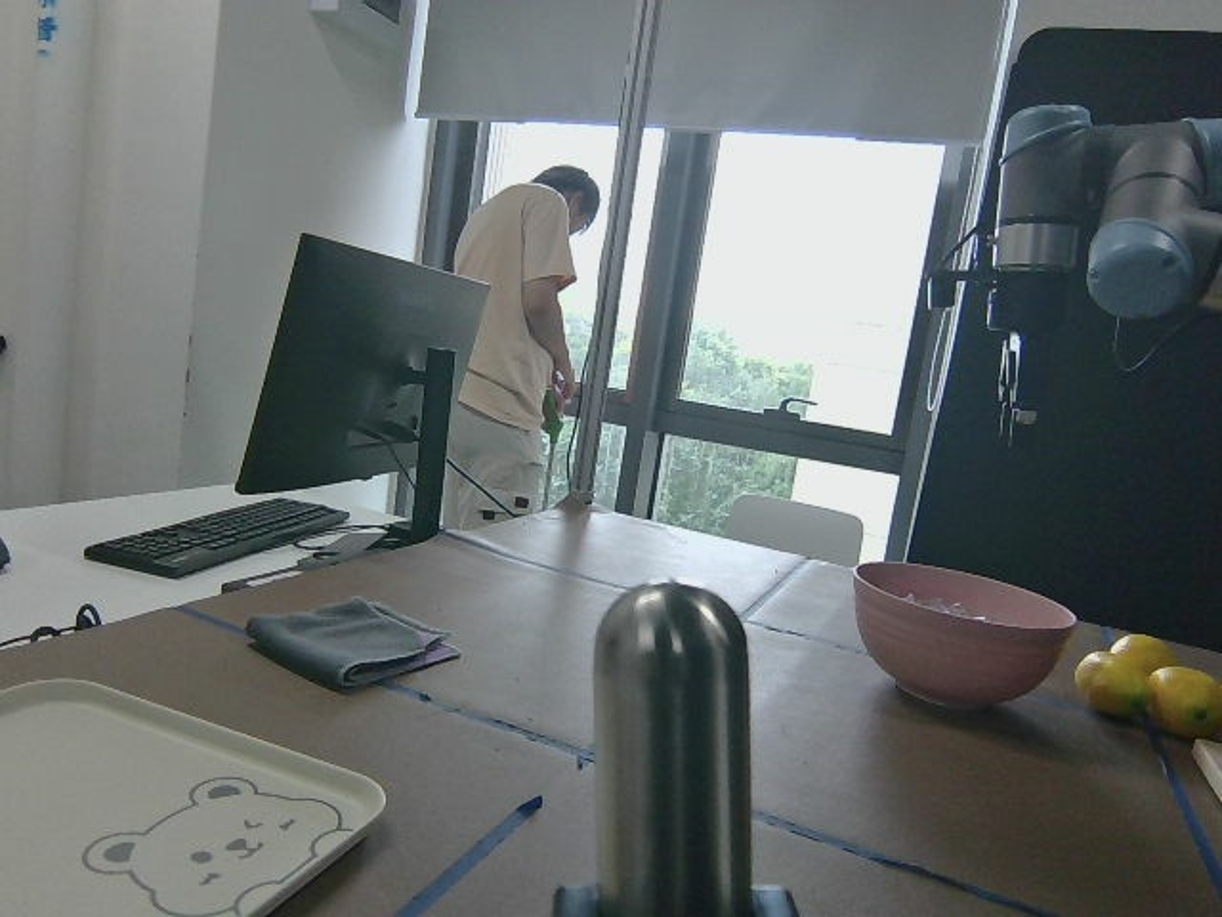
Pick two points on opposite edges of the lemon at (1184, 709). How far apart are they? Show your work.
Real span ≈ 6.3 cm
Endpoints: (1184, 667), (1184, 736)
Span in the image = 736 - 667 = 69 px
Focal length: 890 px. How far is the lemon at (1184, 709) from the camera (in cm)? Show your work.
Depth = focal length × real span / span in the image = 890 × 6.3 / 69 = 81.3 cm
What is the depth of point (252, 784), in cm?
50.5
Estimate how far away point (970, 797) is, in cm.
62.5
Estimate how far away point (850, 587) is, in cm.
118.8
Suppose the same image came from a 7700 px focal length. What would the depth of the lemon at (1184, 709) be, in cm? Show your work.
Depth = focal length × real span / span in the image = 7700 × 6.3 / 69 = 703.0 cm
